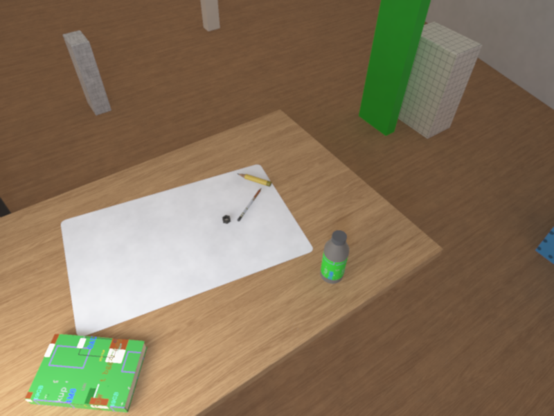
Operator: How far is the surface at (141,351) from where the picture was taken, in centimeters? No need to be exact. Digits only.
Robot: 78
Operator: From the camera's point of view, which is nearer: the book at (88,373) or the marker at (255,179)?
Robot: book
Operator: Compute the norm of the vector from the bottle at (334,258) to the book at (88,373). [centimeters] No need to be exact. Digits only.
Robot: 51
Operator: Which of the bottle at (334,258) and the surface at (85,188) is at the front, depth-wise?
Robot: bottle at (334,258)
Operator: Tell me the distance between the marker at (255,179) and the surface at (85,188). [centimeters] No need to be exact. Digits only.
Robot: 45
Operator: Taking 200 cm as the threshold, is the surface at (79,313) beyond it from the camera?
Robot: no
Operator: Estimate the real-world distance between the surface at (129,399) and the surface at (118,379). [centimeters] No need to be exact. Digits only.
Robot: 4
